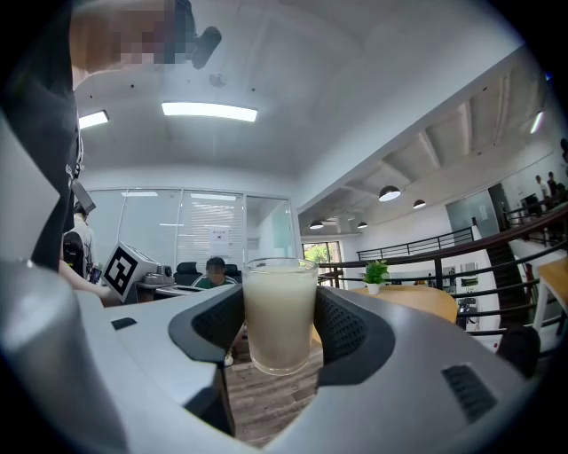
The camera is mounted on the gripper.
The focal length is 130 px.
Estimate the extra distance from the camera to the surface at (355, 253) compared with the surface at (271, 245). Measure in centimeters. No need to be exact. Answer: 490 cm farther.
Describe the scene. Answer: A gripper with black textured pads holds a clear glass of cloudy, whitish liquid in a bright office-like space. Behind it are people, glass partitions, a wooden floor and a potted plant on a wooden table. Dark railings and hanging lamps are on the right.
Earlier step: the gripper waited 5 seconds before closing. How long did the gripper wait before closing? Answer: 5 seconds
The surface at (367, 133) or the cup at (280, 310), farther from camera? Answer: The surface at (367, 133), by depth.
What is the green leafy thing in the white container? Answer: It is a small potted plant.
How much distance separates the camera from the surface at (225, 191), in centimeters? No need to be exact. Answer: Roughly 230 cm from the viewpoint.
